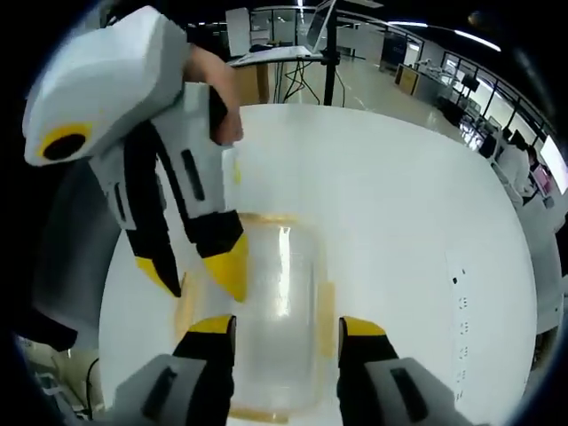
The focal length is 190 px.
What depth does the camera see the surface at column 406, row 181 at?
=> 30 centimeters, roughly.
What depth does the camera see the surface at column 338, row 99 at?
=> 217 centimeters, roughly.
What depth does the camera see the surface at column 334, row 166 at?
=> 31 centimeters, roughly.
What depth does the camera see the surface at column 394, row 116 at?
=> 203 centimeters, roughly.
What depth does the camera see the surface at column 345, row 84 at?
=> 263 centimeters, roughly.
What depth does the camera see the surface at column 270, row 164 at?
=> 32 centimeters, roughly.
